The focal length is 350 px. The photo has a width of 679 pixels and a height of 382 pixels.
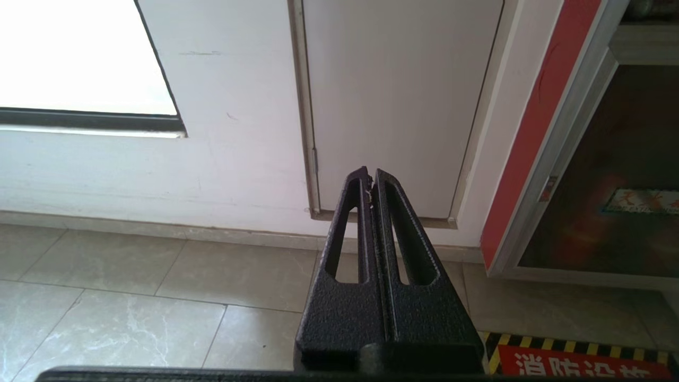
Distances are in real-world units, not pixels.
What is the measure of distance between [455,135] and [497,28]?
1.050 feet

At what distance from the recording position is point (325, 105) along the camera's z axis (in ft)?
3.526

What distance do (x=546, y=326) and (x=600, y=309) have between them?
0.224 m

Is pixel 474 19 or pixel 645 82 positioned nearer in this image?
pixel 645 82

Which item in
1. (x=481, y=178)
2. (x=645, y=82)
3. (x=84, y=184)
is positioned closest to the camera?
(x=645, y=82)

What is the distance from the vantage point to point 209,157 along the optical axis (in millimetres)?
1223

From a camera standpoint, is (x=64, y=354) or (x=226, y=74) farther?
(x=64, y=354)

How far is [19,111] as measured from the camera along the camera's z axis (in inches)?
50.90

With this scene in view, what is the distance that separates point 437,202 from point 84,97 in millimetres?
1329

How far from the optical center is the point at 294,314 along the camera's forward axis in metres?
1.257

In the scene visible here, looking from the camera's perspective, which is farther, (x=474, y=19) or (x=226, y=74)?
(x=226, y=74)

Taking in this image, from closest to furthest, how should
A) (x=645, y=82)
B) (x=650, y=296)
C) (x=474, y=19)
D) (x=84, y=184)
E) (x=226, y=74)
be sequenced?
(x=645, y=82) → (x=474, y=19) → (x=226, y=74) → (x=650, y=296) → (x=84, y=184)

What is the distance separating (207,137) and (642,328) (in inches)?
64.07

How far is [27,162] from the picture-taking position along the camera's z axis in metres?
1.365

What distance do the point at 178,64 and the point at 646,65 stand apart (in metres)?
1.144

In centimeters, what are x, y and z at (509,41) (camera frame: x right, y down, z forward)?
(43.1, -39.1, 87.3)

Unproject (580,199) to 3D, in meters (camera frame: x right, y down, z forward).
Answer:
(0.650, 0.014, 0.928)

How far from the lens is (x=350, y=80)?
101.1 centimetres

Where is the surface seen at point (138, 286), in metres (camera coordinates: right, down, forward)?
(-0.804, 0.367, 1.364)

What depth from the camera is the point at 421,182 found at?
1.225 meters

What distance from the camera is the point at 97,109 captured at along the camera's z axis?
48.87 inches

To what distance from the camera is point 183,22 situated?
0.928m

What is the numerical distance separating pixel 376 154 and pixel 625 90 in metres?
0.658
